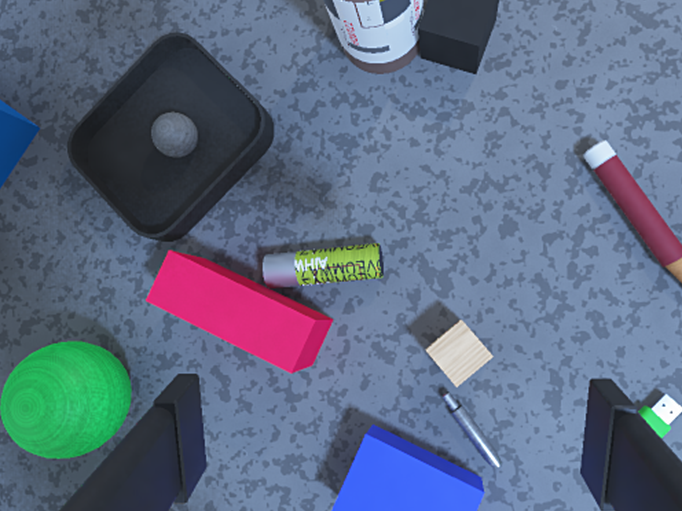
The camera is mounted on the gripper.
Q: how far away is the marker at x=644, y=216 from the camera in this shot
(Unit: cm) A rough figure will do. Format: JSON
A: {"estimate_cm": 29}
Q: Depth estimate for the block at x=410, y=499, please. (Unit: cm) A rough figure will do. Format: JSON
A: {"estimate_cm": 29}
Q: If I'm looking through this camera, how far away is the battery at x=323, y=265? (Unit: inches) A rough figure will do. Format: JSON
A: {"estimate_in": 13}
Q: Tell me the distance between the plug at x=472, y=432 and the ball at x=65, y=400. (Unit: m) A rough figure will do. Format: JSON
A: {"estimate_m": 0.22}
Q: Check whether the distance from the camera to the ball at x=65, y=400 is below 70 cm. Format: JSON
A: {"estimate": true}
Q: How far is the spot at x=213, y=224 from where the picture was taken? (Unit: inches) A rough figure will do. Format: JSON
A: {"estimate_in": 14}
